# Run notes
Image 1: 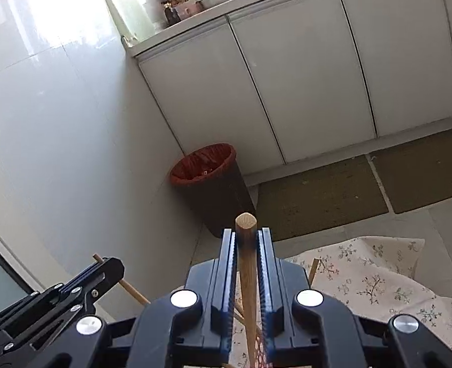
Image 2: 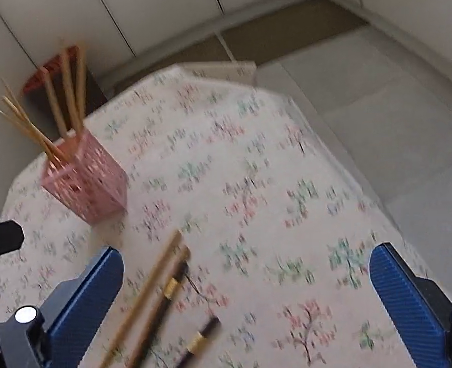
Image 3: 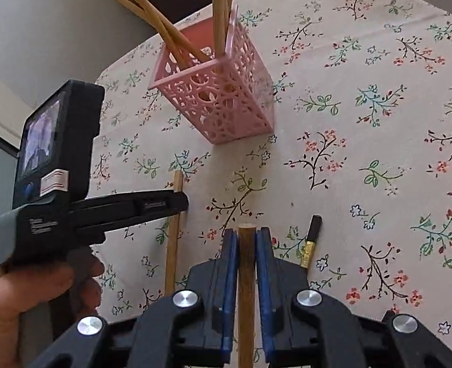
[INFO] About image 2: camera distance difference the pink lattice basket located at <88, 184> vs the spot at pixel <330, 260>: 8.9 cm
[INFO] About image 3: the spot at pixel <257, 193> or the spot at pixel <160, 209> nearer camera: the spot at pixel <160, 209>
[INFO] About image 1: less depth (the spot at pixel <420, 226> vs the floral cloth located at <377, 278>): the floral cloth located at <377, 278>
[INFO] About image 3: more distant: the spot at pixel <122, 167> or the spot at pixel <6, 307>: the spot at pixel <122, 167>
